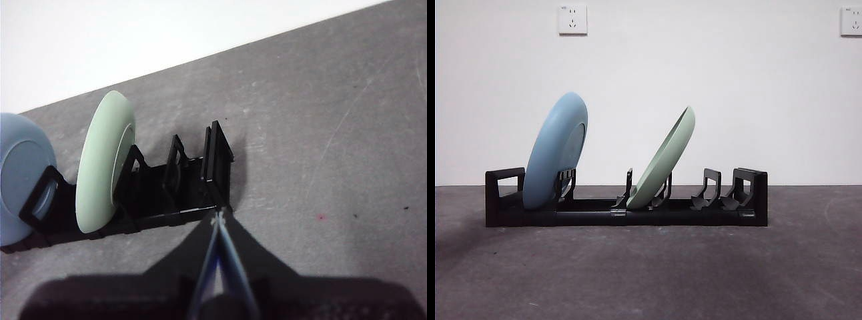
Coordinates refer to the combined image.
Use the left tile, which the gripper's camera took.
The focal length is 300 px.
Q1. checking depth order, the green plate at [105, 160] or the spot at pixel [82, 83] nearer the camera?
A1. the green plate at [105, 160]

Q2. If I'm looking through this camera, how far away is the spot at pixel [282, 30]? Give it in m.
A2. 0.736 metres

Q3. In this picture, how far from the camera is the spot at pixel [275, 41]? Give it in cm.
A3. 71.0 centimetres

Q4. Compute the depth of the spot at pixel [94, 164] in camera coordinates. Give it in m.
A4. 0.333 metres

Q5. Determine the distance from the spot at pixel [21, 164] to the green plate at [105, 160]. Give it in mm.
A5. 194 millimetres

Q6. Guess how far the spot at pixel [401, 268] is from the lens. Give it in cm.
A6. 29.4 centimetres

